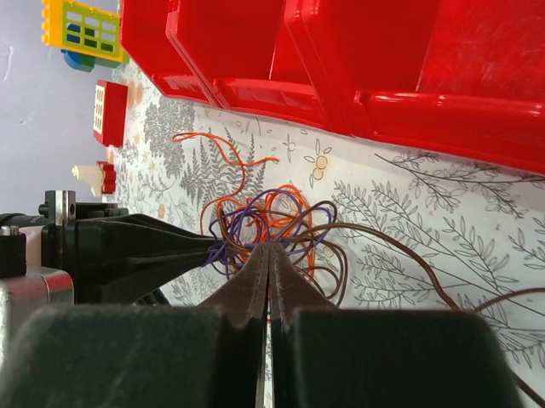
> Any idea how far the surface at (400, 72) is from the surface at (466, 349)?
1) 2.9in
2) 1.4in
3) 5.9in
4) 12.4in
3
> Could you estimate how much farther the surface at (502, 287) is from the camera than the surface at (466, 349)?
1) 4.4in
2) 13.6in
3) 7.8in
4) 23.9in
1
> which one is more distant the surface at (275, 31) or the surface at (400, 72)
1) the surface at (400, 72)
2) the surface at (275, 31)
2
